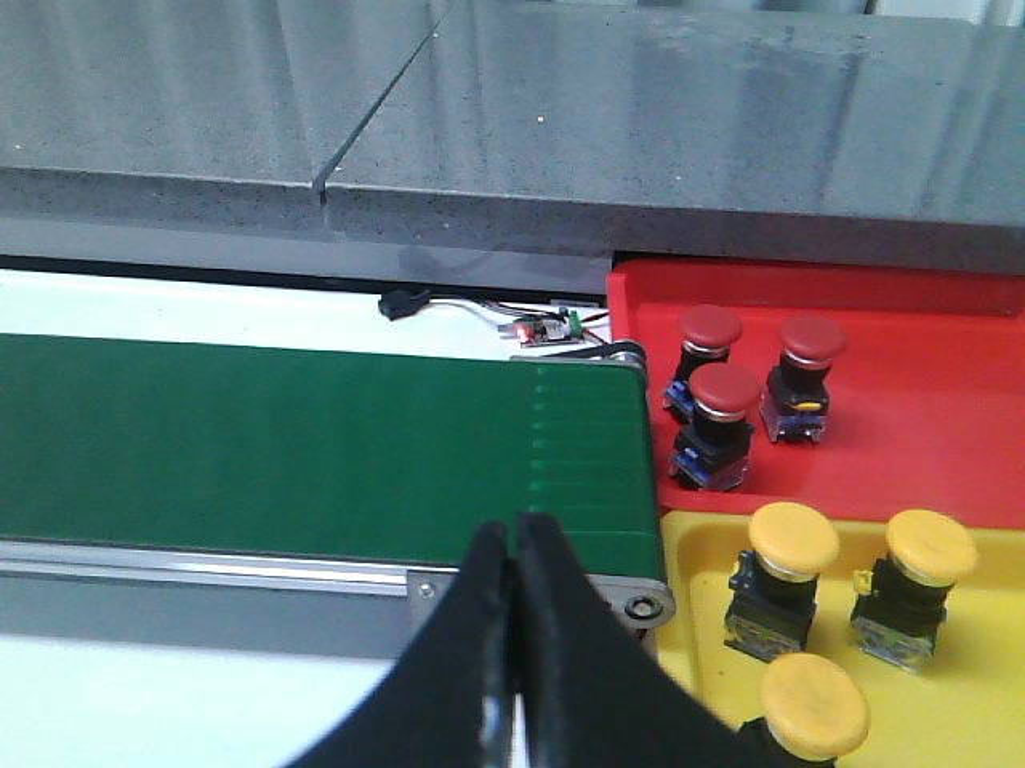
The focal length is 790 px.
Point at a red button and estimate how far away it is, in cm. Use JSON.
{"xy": [710, 327], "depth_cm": 46.4}
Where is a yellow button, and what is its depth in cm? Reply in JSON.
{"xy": [817, 708], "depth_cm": 28.1}
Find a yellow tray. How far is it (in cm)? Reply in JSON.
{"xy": [955, 716], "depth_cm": 35.5}
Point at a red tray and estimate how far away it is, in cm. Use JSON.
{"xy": [926, 383], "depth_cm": 53.7}
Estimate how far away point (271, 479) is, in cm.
37.5
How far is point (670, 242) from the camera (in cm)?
57.8
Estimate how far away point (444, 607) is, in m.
0.087
